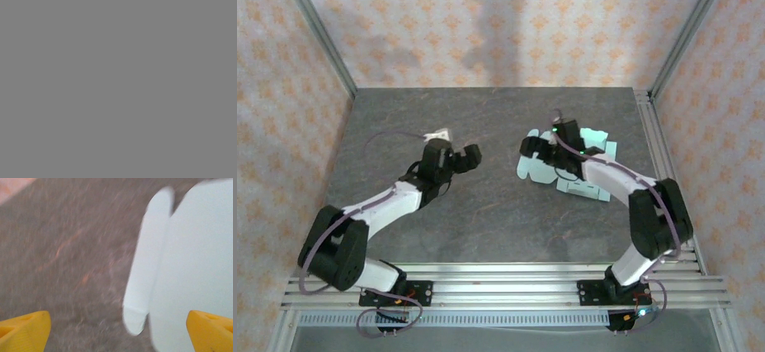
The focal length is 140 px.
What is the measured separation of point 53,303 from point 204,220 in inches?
12.56

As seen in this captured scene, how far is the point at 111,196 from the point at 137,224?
8.9 centimetres

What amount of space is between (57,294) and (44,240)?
15.8 centimetres

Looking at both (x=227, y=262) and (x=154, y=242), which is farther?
(x=154, y=242)

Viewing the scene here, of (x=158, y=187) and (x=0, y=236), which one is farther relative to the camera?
(x=0, y=236)

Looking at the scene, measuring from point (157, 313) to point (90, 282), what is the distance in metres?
0.132

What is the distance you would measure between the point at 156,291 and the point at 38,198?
45.1 centimetres

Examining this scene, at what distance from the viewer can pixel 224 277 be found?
157 millimetres

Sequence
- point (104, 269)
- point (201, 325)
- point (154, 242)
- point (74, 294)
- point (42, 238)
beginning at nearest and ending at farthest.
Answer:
point (201, 325) → point (154, 242) → point (104, 269) → point (74, 294) → point (42, 238)

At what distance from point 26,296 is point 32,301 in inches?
1.37

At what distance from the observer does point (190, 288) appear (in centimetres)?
17.3

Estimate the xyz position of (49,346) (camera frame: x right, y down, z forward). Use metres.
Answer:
(-0.144, 0.174, 0.296)

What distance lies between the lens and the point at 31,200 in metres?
0.456

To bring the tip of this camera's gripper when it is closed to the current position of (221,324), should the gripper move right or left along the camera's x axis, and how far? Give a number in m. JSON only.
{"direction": "right", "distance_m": 0.052}

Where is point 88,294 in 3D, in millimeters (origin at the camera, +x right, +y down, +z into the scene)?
(-53, 56, 260)

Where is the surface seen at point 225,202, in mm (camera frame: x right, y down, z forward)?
(128, -73, 168)

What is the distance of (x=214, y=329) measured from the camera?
0.068m

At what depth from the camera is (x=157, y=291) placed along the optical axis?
0.194m

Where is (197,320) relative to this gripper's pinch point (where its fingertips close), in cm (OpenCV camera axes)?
(4.6, -0.2, -1.2)

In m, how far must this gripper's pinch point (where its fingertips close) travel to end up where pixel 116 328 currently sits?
0.141

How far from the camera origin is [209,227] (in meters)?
0.172

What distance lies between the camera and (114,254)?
243mm

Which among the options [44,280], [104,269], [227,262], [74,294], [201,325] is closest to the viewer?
[201,325]

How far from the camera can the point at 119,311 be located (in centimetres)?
22.1

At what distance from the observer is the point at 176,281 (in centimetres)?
18.3

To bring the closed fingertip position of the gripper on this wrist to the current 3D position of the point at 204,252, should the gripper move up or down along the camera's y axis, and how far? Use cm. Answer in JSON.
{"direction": "up", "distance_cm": 4.9}

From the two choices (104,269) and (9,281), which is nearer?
(104,269)
